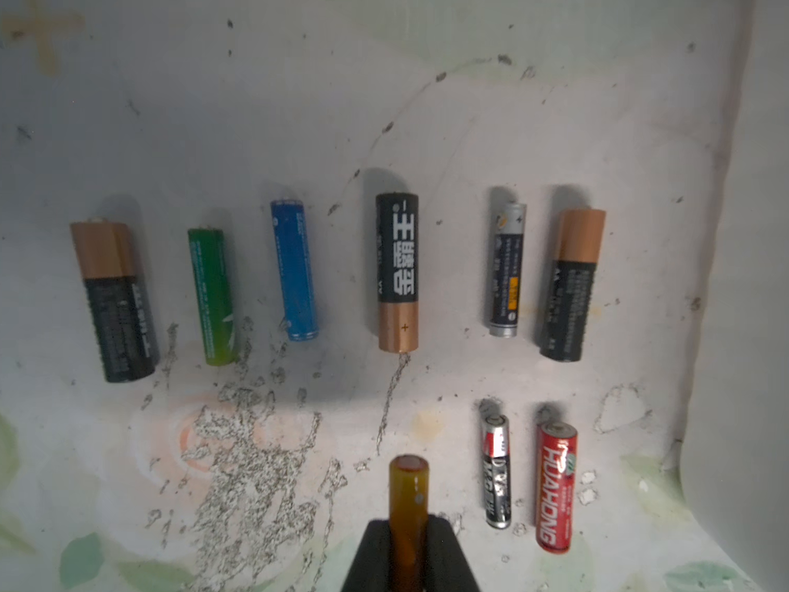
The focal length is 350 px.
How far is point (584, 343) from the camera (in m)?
0.135
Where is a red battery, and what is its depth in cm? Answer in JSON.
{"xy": [558, 436], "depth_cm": 13.1}
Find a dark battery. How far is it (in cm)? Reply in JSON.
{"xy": [496, 460], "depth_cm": 13.3}
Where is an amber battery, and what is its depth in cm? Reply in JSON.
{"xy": [582, 223], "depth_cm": 11.5}
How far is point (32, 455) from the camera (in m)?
0.133
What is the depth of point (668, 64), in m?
0.116
